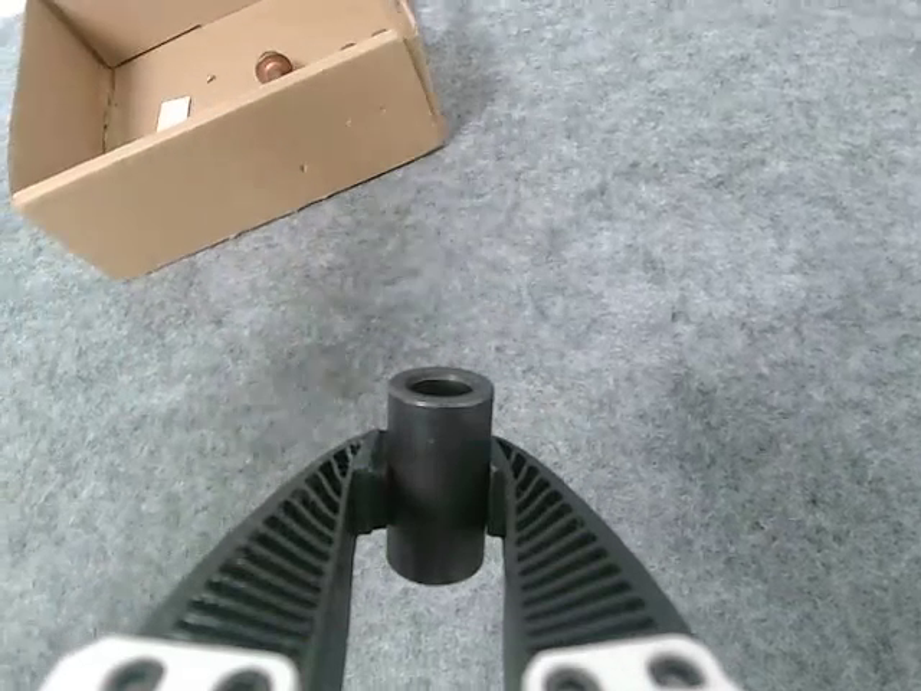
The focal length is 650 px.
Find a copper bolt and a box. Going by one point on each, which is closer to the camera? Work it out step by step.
Copper bolt: pixel (277, 64), depth ≈ 35.9 cm
Box: pixel (133, 195), depth ≈ 29.3 cm
Depths: 29.3 < 35.9
Closer: box
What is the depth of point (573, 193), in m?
0.297
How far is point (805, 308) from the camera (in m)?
0.249
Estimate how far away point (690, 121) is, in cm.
29.9
